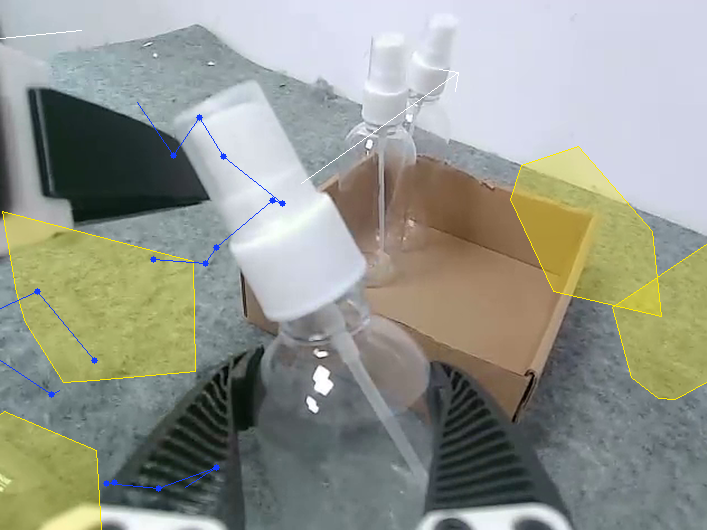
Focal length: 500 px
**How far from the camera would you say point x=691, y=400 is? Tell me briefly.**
27.8 centimetres.

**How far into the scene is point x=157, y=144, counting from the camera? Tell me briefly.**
Somewhere near 14.0 centimetres.

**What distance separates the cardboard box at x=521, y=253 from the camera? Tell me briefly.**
I'd say 35.3 centimetres.

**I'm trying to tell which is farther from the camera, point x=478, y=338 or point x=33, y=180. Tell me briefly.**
Probably point x=478, y=338.

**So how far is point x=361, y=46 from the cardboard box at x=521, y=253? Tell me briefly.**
Estimated: 30.6 centimetres.

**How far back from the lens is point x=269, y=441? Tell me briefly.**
Point x=269, y=441 sits about 11.6 centimetres away.

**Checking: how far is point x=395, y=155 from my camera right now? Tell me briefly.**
Its depth is about 29.1 centimetres.

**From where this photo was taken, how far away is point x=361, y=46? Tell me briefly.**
Roughly 53.3 centimetres.

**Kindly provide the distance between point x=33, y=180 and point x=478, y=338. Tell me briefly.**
Around 24.7 centimetres.

